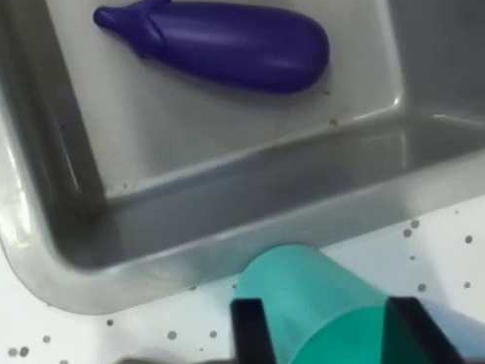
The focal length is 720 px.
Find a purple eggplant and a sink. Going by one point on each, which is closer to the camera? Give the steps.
Purple eggplant: pixel (227, 47), depth ≈ 25.2 cm
Sink: pixel (197, 274), depth ≈ 22.2 cm
Comparison: 22.2 < 25.2
Closer to the camera: sink
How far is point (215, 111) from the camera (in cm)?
27.6
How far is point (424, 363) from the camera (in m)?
0.131
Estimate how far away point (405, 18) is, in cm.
27.5
